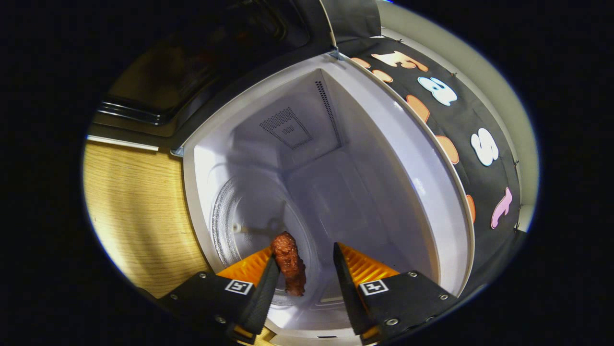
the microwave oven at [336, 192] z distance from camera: 0.323 metres
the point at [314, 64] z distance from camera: 0.107 metres
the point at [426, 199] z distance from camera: 0.068 metres
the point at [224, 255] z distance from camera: 0.108 metres
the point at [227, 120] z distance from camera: 0.125 metres
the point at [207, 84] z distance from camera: 0.086 metres
